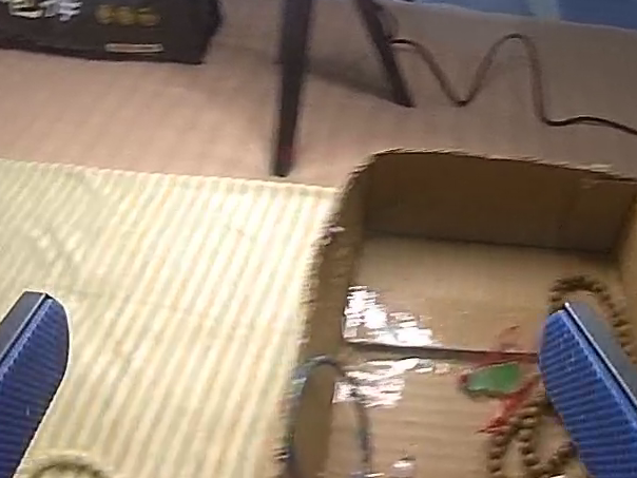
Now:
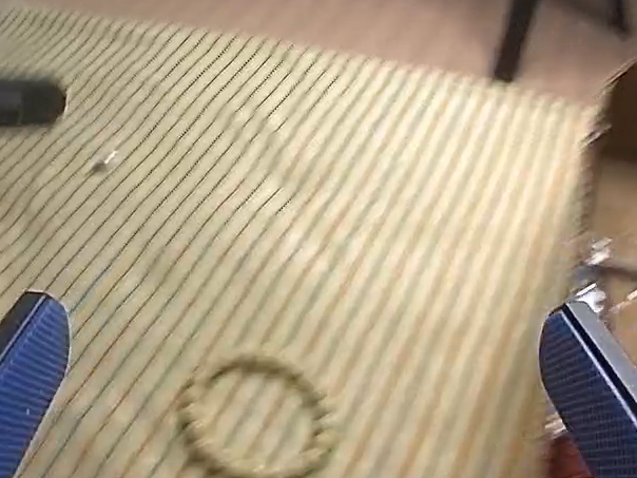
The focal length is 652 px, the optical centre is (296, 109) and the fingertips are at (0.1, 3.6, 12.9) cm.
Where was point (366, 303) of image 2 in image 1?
[151, 403]
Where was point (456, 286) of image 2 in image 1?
[228, 381]
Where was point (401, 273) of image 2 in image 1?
[180, 374]
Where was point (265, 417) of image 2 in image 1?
out of view
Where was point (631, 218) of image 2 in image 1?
[394, 296]
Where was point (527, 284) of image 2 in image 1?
[289, 374]
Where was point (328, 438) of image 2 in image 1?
out of view
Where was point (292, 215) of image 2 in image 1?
[88, 329]
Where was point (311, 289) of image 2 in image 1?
[106, 395]
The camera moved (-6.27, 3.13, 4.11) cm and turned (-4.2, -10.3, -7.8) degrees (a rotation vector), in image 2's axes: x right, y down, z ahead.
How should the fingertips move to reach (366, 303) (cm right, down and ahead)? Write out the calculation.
Same point in image 1: (151, 403)
Lens distortion: too large to triangulate
Estimated depth ≈ 26.2 cm
Right of the camera ≈ 2.9 cm
Down from the camera ≈ 8.1 cm
From the fingertips = (right, down, depth) - fingertips = (2.9, 8.1, 26.2) - (0.1, 3.6, 12.9) = (2.8, 4.5, 13.3) cm
If I closed now, would that point be between the fingertips? no
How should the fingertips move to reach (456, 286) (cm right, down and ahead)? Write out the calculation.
Same point in image 1: (228, 381)
Lens distortion: too large to triangulate
Estimated depth ≈ 26.5 cm
Right of the camera ≈ 6.8 cm
Down from the camera ≈ 7.6 cm
From the fingertips = (right, down, depth) - fingertips = (6.8, 7.6, 26.5) - (0.1, 3.6, 12.9) = (6.7, 4.0, 13.6) cm
If I closed now, would that point be between the fingertips? no
